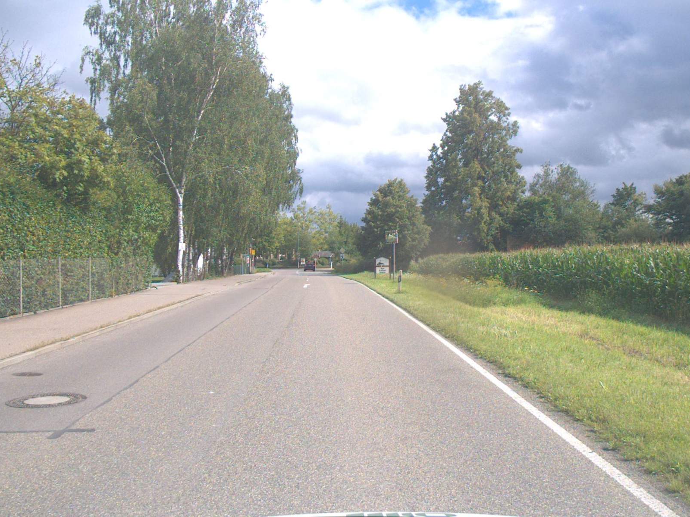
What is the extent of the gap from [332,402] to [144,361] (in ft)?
12.9

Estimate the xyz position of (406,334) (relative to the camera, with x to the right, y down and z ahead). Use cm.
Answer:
(121, 143, 1364)

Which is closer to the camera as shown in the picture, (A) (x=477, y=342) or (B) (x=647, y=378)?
(B) (x=647, y=378)

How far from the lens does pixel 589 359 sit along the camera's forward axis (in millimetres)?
9879

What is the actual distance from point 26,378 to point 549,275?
940 inches

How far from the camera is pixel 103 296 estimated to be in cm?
2267

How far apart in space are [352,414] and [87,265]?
16.4 meters

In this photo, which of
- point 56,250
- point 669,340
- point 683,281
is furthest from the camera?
point 56,250

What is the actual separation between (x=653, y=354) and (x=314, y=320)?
25.6ft

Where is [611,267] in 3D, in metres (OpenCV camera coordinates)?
(8.50, 0.27, 21.98)

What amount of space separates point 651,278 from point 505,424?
567 inches

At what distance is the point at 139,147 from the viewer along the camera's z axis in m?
34.8

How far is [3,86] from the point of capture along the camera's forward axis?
1890cm

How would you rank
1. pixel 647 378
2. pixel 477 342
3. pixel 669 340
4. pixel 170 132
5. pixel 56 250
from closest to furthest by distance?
1. pixel 647 378
2. pixel 477 342
3. pixel 669 340
4. pixel 56 250
5. pixel 170 132

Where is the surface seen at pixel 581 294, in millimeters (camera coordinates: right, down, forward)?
(8743, 1283, 25483)

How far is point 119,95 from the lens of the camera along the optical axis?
125ft

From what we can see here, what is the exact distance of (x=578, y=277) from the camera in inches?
949

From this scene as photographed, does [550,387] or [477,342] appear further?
[477,342]

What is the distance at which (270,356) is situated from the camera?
10.6m

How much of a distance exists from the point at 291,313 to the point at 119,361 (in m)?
8.74

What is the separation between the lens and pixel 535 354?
1010 cm

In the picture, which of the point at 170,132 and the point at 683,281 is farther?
the point at 170,132

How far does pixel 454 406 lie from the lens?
7084 millimetres
